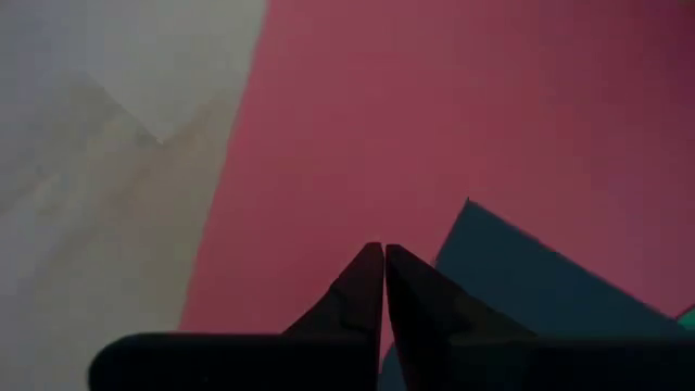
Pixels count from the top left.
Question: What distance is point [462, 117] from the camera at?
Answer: I'd estimate 15.8 centimetres.

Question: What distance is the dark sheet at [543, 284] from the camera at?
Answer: I'd estimate 15.5 centimetres.

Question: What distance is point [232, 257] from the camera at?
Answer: I'd estimate 13.7 centimetres.

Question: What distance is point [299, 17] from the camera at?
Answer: I'd estimate 15.1 centimetres.

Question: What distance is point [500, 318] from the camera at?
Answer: I'd estimate 6.2 centimetres.

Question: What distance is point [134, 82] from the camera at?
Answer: I'd estimate 13.8 centimetres.

